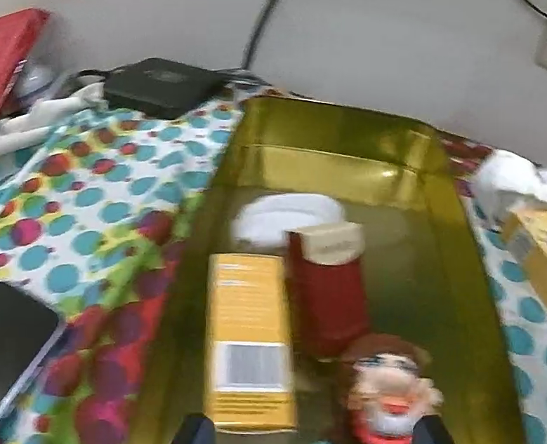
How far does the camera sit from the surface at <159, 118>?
417 mm
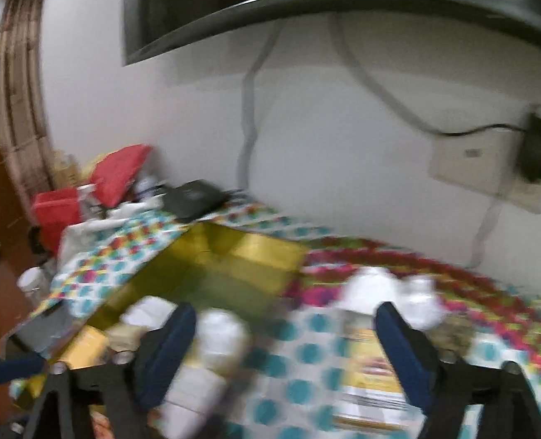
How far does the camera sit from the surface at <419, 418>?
139 mm
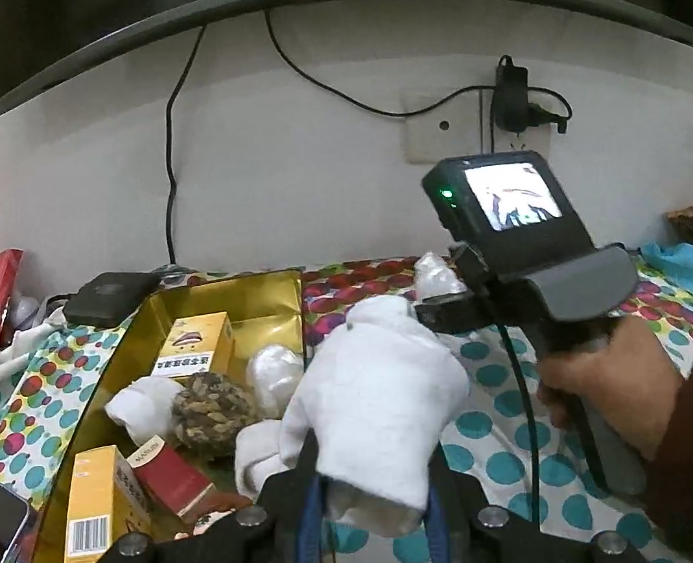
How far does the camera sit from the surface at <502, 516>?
68 mm
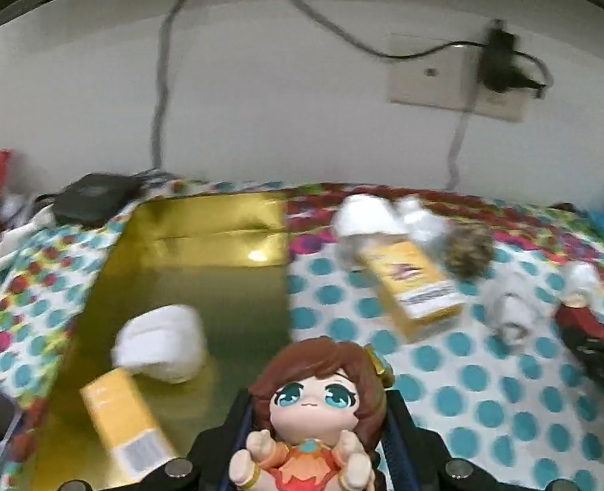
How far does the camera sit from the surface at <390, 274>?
293 mm
